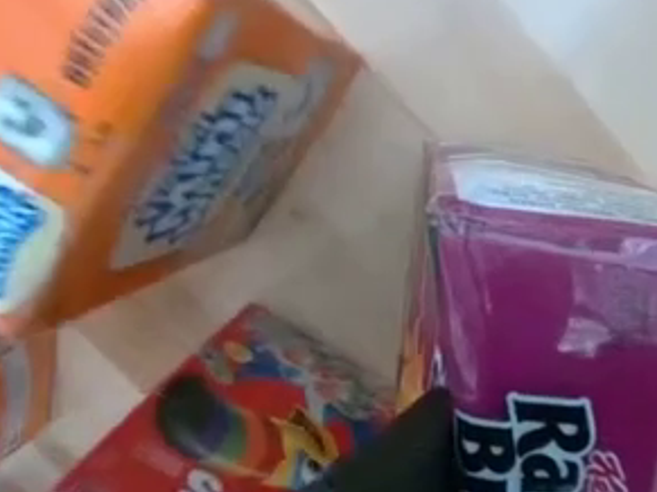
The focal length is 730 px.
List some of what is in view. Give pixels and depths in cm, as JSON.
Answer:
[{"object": "red box", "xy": [204, 459], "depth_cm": 16.8}, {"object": "orange box", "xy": [80, 100], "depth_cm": 12.3}]

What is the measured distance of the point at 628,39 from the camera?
21.2 cm

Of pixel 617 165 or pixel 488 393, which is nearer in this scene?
pixel 488 393

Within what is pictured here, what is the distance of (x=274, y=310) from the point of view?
9.83 inches

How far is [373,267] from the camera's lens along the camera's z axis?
0.241 meters

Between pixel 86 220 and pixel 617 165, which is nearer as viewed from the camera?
pixel 86 220

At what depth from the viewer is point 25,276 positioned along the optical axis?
0.429ft

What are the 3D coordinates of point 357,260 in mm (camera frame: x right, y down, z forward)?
(10, 5, 242)

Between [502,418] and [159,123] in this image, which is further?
[159,123]

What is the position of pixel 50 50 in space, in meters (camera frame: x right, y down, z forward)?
(-0.040, -0.029, 0.122)

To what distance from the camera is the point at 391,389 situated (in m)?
0.242

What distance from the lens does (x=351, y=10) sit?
0.230m

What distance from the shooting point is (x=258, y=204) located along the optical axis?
0.726 feet

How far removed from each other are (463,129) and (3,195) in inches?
5.47

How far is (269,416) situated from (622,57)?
148 mm

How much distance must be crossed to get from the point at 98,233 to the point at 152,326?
12.7 centimetres

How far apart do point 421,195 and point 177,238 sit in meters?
0.077

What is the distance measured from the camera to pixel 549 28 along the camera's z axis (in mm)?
217
